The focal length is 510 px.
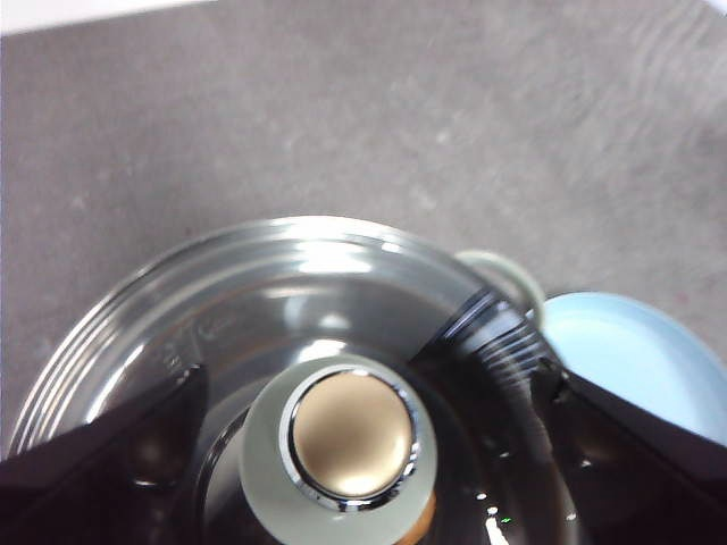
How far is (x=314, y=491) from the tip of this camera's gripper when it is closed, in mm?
51

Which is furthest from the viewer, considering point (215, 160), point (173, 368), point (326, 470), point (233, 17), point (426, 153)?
point (233, 17)

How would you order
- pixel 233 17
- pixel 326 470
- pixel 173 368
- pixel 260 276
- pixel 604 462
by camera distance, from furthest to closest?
1. pixel 233 17
2. pixel 260 276
3. pixel 173 368
4. pixel 326 470
5. pixel 604 462

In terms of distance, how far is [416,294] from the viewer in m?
0.272

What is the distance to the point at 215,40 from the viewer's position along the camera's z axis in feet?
1.766

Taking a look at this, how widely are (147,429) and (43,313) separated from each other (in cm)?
32.7

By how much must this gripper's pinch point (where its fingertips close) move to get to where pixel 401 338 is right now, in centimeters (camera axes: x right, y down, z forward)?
(1.6, 0.9, 14.5)

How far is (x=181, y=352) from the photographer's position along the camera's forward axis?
0.799 feet

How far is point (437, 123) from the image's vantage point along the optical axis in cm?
52.9

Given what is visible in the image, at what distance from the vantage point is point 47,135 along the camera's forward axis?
444 millimetres

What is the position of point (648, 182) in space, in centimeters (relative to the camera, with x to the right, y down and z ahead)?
(28.3, -9.3, 53.2)

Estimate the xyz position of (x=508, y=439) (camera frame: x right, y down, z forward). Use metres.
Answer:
(0.068, 0.084, 0.260)

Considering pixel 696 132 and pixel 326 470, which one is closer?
pixel 326 470

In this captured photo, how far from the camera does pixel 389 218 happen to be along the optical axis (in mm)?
457

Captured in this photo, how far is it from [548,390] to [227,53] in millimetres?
515

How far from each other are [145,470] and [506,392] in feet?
0.636

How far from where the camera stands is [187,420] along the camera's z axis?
11.6cm

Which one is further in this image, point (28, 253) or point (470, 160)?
point (470, 160)

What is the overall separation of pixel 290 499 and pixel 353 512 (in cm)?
2.2

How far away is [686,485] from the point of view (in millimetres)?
79

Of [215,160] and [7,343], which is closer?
[7,343]

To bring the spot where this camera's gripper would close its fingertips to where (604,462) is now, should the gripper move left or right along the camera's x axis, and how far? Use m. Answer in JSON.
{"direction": "right", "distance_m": 0.045}

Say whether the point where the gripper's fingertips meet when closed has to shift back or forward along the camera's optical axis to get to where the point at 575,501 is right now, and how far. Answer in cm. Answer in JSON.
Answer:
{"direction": "back", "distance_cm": 1.9}

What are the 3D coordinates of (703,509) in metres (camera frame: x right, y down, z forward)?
(0.048, 0.035, 0.075)

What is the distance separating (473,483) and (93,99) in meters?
0.453

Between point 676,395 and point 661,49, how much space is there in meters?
0.484

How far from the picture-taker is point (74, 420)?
208mm
